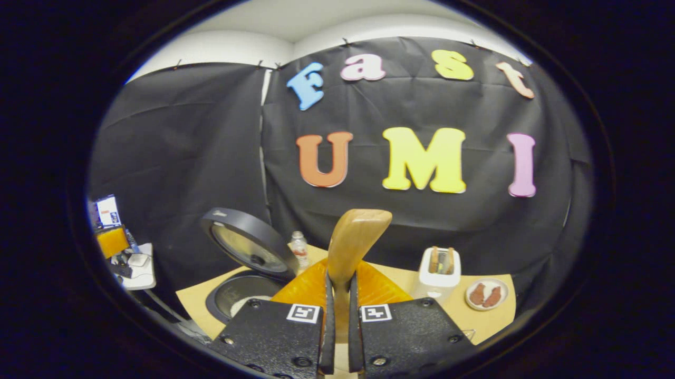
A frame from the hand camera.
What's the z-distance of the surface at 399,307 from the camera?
0.060 metres
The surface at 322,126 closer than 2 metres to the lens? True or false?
true
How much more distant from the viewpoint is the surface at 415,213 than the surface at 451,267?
0.306 metres
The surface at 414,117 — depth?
0.630 metres
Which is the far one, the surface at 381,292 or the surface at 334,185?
the surface at 334,185
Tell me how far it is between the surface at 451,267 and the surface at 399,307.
0.471 metres
